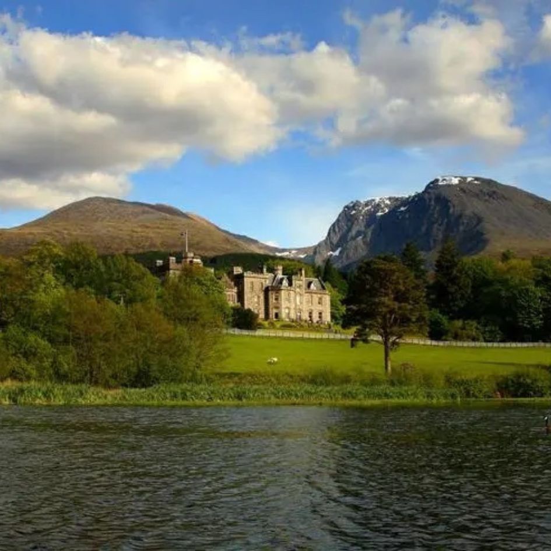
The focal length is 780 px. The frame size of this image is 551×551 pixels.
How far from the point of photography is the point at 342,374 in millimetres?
79812

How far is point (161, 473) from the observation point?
31.4 m

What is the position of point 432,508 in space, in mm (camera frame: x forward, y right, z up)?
(24703, 4937, -7342)

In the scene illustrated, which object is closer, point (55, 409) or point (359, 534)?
point (359, 534)

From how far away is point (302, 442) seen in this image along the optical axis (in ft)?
135

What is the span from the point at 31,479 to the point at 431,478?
15.3 meters

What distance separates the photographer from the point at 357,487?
92.9 ft

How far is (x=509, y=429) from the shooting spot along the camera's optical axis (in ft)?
155

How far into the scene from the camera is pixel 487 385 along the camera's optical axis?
76.6m

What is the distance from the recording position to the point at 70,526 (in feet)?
72.8

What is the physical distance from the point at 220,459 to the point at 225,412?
25045 millimetres

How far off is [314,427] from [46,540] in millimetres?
29040

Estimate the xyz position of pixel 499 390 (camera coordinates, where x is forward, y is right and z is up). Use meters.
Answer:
(76.94, 22.01, -11.26)

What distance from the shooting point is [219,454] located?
36.8 meters

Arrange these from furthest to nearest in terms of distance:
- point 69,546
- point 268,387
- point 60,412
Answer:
point 268,387 → point 60,412 → point 69,546

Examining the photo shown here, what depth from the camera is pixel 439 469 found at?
3244 cm

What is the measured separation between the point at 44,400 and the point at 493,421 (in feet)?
125

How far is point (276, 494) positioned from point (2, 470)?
12.1 metres

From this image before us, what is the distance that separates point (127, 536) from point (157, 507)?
3837 millimetres

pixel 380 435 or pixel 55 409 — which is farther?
pixel 55 409

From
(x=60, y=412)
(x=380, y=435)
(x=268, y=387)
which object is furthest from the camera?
(x=268, y=387)

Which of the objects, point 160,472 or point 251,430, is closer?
point 160,472

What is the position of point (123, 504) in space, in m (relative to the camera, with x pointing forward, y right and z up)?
(25.55, -4.94, -7.44)
